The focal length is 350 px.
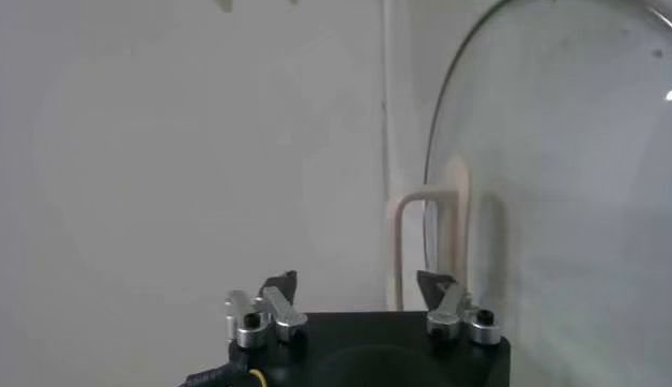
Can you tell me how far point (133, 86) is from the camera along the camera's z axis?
54.7 centimetres

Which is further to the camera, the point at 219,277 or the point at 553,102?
the point at 219,277

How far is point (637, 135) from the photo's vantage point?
0.132 metres

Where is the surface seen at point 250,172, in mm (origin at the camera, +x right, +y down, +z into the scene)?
(-139, -35, 577)

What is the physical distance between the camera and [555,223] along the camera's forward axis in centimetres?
17.8

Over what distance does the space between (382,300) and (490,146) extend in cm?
43.5

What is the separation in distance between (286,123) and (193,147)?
6.04 inches

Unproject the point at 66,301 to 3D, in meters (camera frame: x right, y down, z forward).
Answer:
(-0.444, 0.178, 0.574)

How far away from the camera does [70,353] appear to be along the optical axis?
22.90 inches

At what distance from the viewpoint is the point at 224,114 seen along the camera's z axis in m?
0.565

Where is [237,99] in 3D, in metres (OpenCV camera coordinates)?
(-0.158, -0.150, 0.564)

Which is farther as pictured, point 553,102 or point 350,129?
point 350,129

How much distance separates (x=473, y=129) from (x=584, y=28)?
10.9 cm

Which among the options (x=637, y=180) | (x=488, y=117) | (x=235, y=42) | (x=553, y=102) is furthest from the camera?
(x=235, y=42)

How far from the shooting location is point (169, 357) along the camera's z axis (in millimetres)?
593

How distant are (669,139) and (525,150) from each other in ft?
0.258

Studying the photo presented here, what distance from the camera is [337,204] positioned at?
0.593m

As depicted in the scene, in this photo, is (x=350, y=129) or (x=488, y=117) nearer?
(x=488, y=117)

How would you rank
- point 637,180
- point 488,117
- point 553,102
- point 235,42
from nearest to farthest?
point 637,180 → point 553,102 → point 488,117 → point 235,42

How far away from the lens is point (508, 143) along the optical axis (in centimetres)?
21.6

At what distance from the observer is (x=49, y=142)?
54.7 cm

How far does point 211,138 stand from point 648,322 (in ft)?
1.824

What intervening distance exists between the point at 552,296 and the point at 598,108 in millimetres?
95
